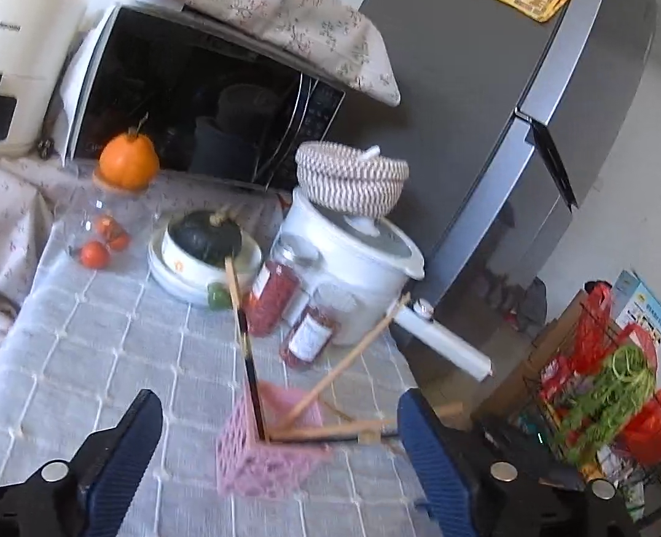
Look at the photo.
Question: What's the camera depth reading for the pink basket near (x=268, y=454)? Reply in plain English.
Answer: Relative to the camera, the pink basket near (x=268, y=454) sits at a depth of 27.7cm.

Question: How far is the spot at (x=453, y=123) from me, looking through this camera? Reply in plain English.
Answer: The scene depth at the spot at (x=453, y=123) is 73.4cm.

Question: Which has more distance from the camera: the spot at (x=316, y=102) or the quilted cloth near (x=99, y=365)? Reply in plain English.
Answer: Of the pair the quilted cloth near (x=99, y=365) and the spot at (x=316, y=102), the one farther out is the spot at (x=316, y=102).

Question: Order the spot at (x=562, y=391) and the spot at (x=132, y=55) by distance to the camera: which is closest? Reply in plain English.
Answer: Out of the spot at (x=562, y=391) and the spot at (x=132, y=55), closest to the camera is the spot at (x=132, y=55).

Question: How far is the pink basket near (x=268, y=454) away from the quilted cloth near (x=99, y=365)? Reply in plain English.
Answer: distance from the pink basket near (x=268, y=454) to the quilted cloth near (x=99, y=365) is roughly 21.8cm

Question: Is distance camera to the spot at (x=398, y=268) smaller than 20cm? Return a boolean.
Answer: False

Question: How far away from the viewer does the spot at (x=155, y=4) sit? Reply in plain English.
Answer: The spot at (x=155, y=4) appears at a camera distance of 38.6cm.

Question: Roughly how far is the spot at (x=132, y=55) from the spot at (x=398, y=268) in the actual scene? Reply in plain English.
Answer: The vector from the spot at (x=132, y=55) to the spot at (x=398, y=268) has a length of 48.7cm.

